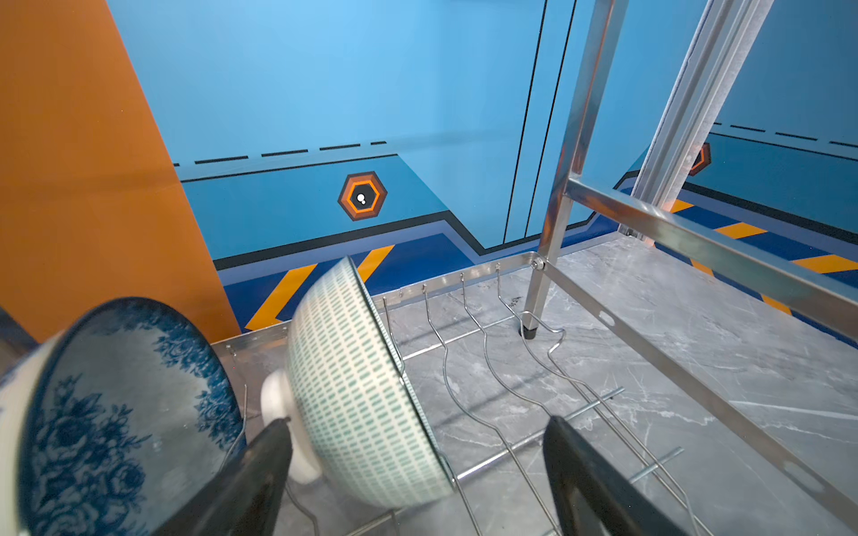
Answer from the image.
Suppose a camera move to centre the blue-floral bowl @ (x=115, y=417) is too small. Which side of centre will the blue-floral bowl @ (x=115, y=417) still be on, left or right?
Options: right | left
left
If this photo were flipped top-to-bottom, on which side of centre would the blue-floral bowl @ (x=115, y=417) be: left or right?
Options: right | left
left
